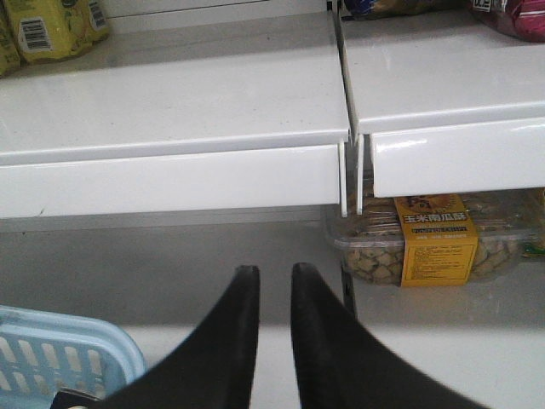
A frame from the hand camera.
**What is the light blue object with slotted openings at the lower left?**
A plastic basket

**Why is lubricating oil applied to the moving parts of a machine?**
It reduces friction and wear between the parts.

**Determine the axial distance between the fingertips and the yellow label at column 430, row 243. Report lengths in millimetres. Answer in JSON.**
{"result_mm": 287}

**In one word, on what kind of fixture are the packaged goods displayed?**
Shelf

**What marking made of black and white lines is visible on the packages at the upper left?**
A barcode

